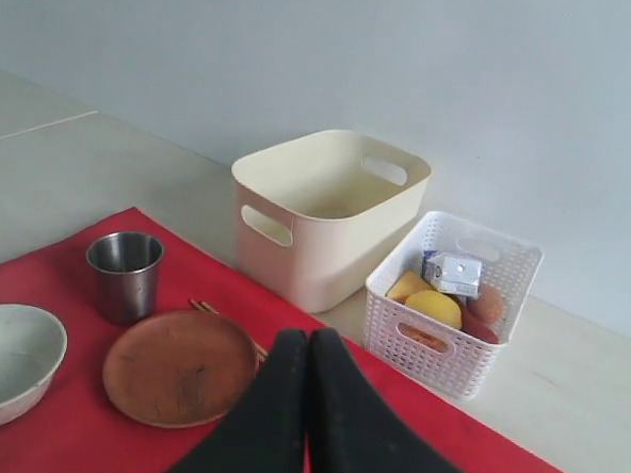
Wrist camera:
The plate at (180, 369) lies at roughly 21 inches from the camera.
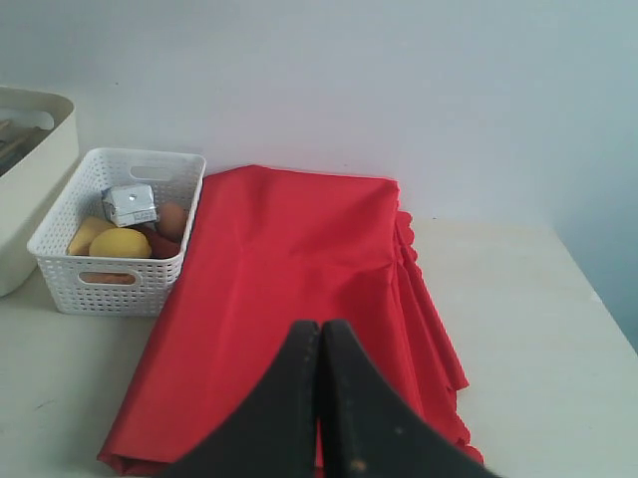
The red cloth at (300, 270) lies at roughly 24 inches from the camera.
